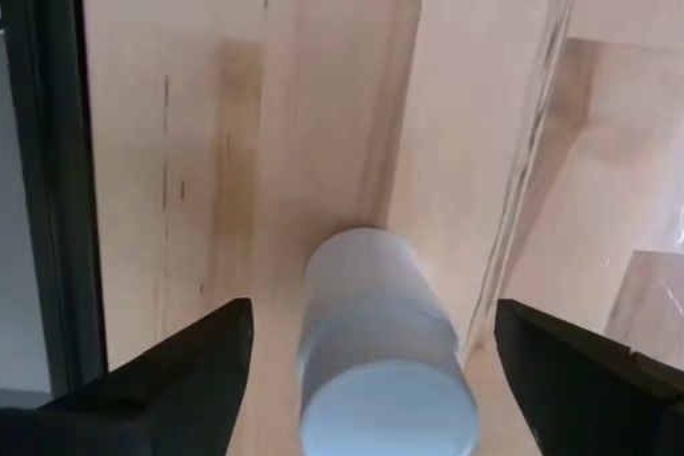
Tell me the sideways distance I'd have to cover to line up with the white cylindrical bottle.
Left by 0.3 centimeters.
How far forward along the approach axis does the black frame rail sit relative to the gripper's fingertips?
Approximately 3.8 centimeters.
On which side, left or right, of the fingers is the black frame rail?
Left.
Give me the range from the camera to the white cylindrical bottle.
Approximately 8.0 centimeters.
